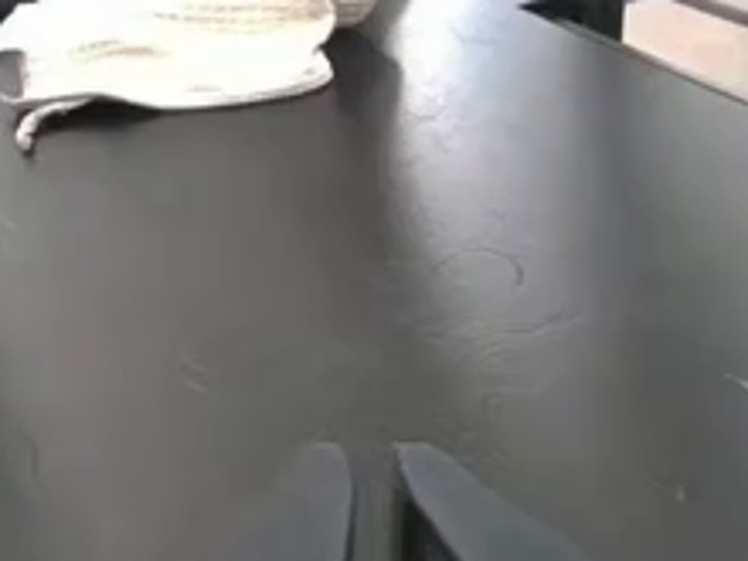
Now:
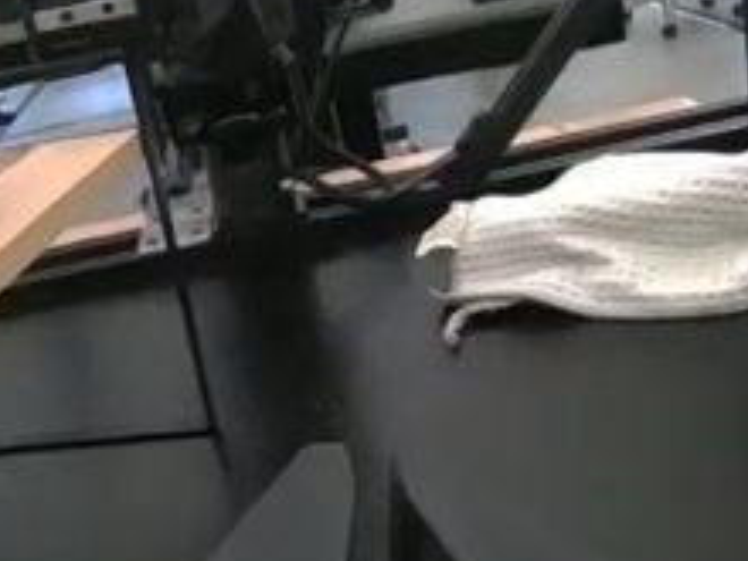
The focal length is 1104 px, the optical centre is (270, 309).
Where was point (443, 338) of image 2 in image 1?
[16, 142]
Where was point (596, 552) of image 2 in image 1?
[177, 322]
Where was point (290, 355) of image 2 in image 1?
out of view
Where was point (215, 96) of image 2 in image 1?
out of view
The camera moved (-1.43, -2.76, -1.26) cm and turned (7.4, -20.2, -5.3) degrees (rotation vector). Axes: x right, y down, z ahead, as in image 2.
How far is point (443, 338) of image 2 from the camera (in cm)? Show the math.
In image 1: (16, 142)
Lens distortion: small
With the camera's turn undone = (16, 142) rotated by (-7.4, 20.2, 5.3) degrees = (420, 284)
Shift in y = 284 - 338 = -54 px
Pixels from centre = 284 - 309 = -25 px
Depth = (focal length * move down - pixels from centre * move ahead) / shift = (1104 * (-2.76) - (-25) * (-1.26)) / (-54) = (-3047.04 - 31.5) / (-54) = -3078.54 / (-54) = 57.0 cm
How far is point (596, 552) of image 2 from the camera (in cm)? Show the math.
In image 1: (177, 322)
Lens distortion: small
With the camera's turn undone = (177, 322) rotated by (-7.4, 20.2, 5.3) degrees = (567, 479)
Shift in y = 479 - 552 = -73 px
Pixels from centre = 479 - 309 = 170 px
Depth = (focal length * move down - pixels from centre * move ahead) / shift = (1104 * (-2.76) - 170 * (-1.26)) / (-73) = (-3047.04 - (-214.2)) / (-73) = -2832.84 / (-73) = 38.8 cm
